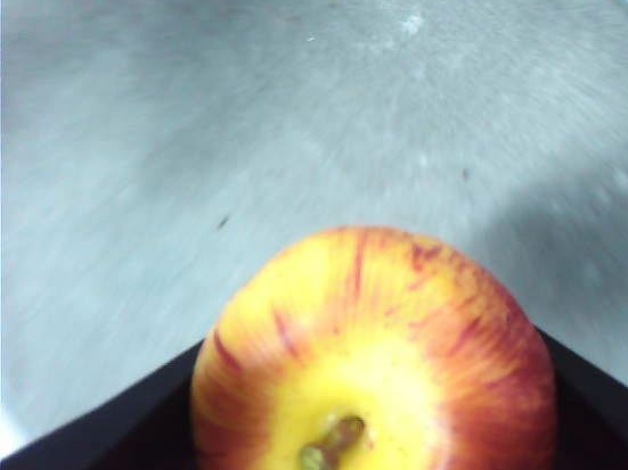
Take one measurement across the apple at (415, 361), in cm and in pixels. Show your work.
Actual size ≈ 6.3 cm
Edges: (196, 361), (549, 361)
Apparent size = 549 - 196 = 353 px
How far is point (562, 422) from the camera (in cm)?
9.7
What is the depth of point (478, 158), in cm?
23.7
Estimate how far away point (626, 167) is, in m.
0.226
